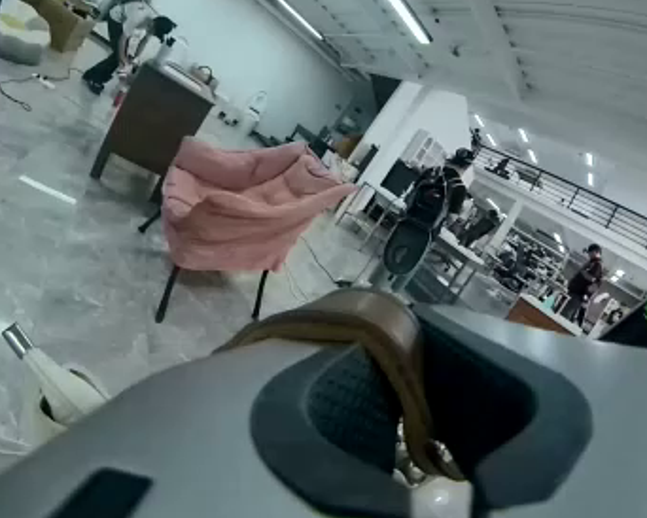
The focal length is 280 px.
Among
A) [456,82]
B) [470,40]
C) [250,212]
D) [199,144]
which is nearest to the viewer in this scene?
[250,212]

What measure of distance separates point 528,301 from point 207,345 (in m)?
2.456

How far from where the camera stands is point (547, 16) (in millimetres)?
1243

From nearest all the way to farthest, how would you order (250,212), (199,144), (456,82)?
(250,212) → (199,144) → (456,82)

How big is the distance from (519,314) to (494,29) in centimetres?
274.7

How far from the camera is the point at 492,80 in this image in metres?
2.779

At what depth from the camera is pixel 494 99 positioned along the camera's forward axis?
2789 mm

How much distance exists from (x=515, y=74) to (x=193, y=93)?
3.139m

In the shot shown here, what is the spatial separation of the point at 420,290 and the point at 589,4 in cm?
320.1

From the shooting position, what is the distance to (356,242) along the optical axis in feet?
12.625

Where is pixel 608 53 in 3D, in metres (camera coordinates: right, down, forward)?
(2.232, -1.515, 1.117)

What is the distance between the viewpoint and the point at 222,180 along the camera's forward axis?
1477 mm

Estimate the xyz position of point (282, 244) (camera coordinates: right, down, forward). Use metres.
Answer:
(-0.189, -0.063, 1.381)

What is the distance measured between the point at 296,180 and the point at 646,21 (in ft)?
8.497

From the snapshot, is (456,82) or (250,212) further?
(456,82)

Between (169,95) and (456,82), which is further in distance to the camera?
(456,82)

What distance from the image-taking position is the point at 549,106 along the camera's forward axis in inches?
88.39

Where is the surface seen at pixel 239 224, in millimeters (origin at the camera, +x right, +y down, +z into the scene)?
(-330, -127, 1145)

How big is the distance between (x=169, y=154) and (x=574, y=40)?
3.239 metres

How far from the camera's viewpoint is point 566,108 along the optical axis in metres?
2.099

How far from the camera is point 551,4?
111.6 centimetres

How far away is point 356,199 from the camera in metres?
4.131

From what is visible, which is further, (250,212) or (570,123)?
(570,123)
